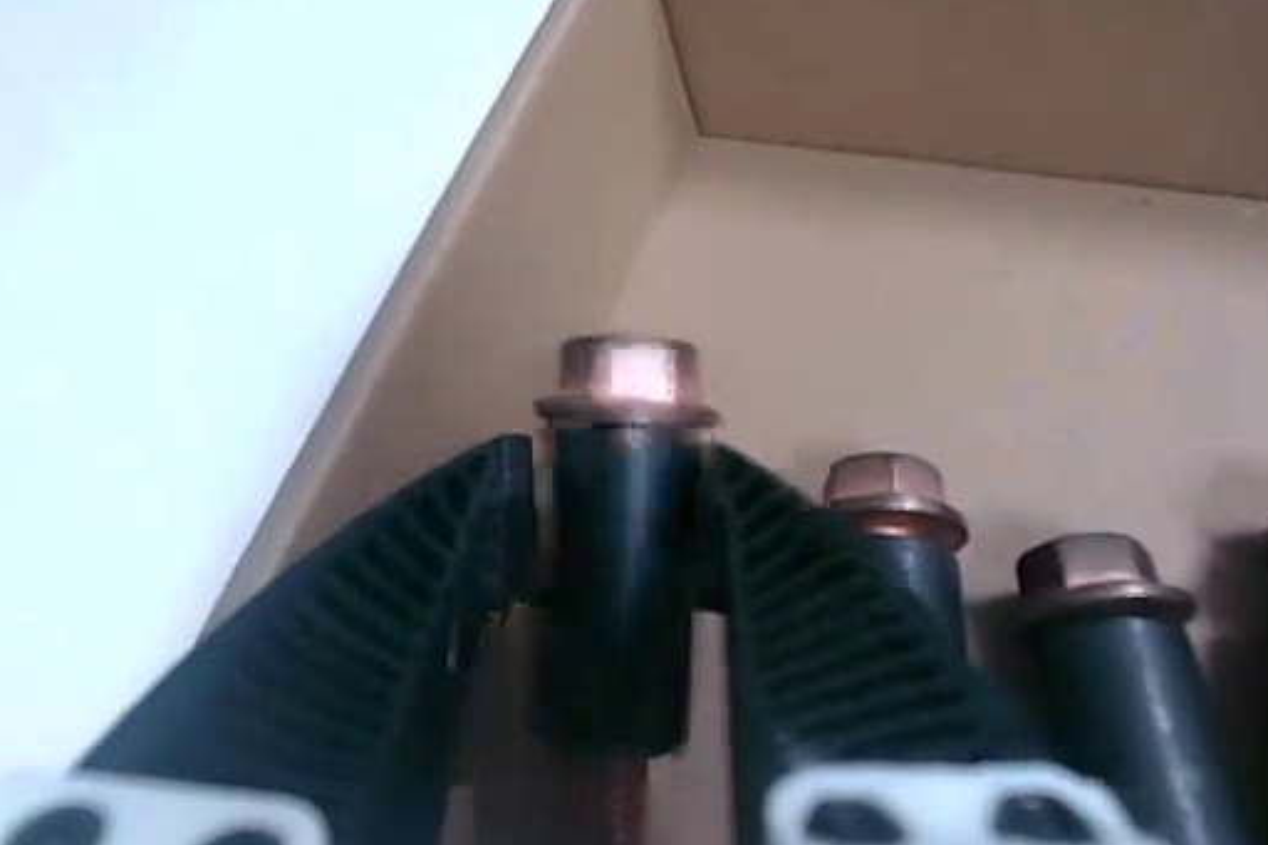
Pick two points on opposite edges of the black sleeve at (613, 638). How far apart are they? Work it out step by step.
Real size ≈ 3.5 cm
Edges: (605, 756), (630, 427)
Size in pixels = √((630 − 605)² + (756 − 427)²) = 330 px
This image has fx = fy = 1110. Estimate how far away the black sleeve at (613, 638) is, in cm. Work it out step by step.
Distance from the camera = focal length × real size ÷ size in pixels = 1110 × 3.5 ÷ 330 = 11.8 cm
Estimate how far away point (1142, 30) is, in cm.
17.2
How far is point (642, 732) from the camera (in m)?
0.119
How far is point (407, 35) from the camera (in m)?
0.239
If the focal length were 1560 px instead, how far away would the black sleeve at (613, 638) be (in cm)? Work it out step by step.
Distance from the camera = focal length × real size ÷ size in pixels = 1560 × 3.5 ÷ 330 = 16.5 cm
